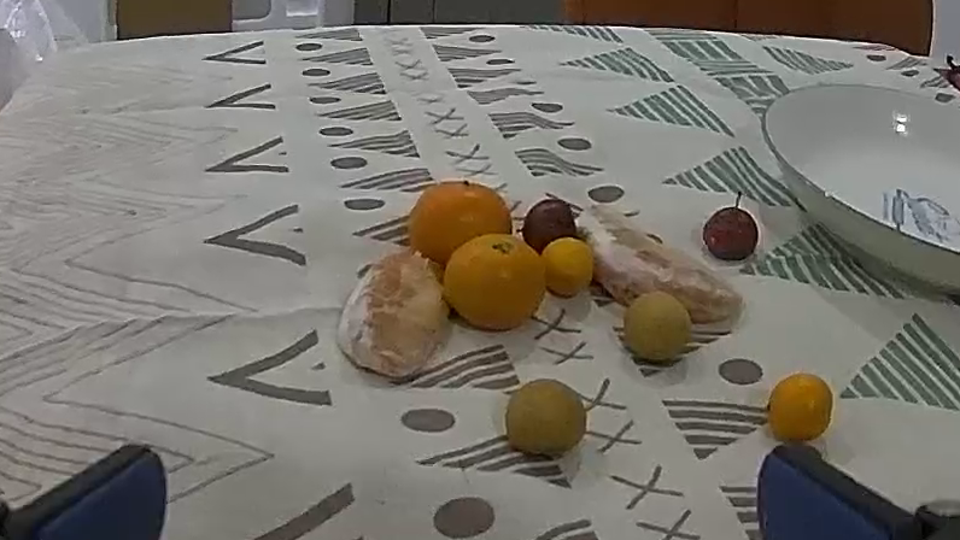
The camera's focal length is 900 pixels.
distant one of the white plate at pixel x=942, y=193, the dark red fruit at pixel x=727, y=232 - The white plate.
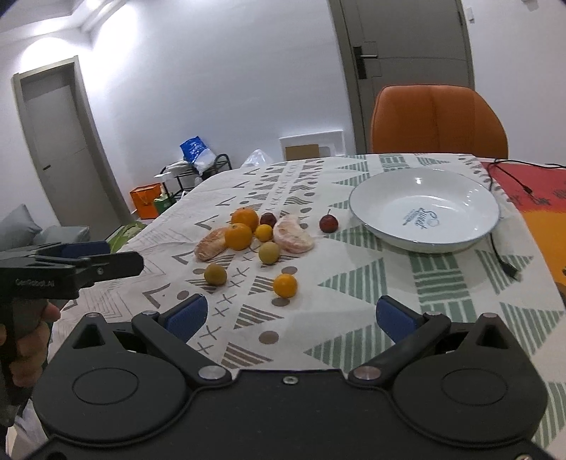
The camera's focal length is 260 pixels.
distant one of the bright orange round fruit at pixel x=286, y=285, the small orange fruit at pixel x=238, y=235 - The small orange fruit.
